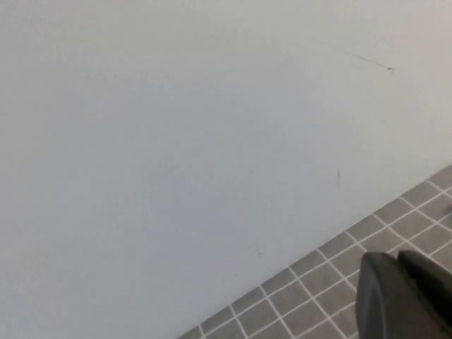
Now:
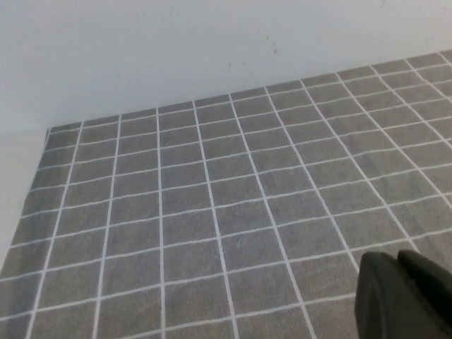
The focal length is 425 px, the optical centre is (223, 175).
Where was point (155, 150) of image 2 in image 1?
out of view
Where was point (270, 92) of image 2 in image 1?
[268, 290]
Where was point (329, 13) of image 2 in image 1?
[294, 208]
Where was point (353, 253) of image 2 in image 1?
out of view
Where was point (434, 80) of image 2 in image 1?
[410, 235]
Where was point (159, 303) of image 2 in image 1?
out of view
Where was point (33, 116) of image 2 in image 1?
out of view
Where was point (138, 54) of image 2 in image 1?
[140, 311]
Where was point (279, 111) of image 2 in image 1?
[286, 317]
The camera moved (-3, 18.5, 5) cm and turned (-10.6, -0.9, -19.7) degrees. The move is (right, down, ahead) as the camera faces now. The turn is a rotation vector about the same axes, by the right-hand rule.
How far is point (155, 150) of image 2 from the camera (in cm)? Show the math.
Match in image 1: out of view, so can't triangulate
Depth by eye ≈ 50.7 cm
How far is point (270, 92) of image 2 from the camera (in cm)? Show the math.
Match in image 1: (268, 290)
Lens distortion: small
Corrected for the turn = (268, 290) rotated by (10.6, 0.9, 19.7) degrees = (246, 219)
Shift in y = 219 − 92 = 127 px
Pixels from centre = 219 − 175 = 44 px
Depth = (focal length × move down − pixels from centre × move ahead) ÷ shift = (425 × 18.5 − 44 × 5) ÷ 127 = (7862.5 − 220) ÷ 127 = 7642.5 ÷ 127 = 60.2 cm
